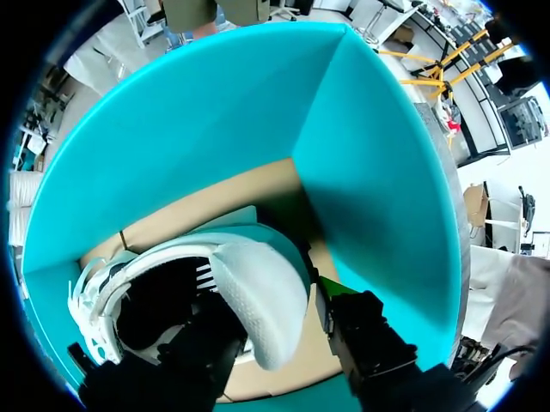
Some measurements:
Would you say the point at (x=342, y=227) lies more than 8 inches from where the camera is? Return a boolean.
false
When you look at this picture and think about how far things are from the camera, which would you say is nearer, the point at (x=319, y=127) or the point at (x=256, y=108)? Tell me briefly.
The point at (x=256, y=108) is closest.
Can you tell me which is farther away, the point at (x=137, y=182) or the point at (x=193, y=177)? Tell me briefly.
I think the point at (x=193, y=177).
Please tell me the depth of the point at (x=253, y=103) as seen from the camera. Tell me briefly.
Looks like 3 inches.
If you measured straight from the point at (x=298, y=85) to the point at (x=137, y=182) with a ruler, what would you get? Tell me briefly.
Estimated: 4 inches.
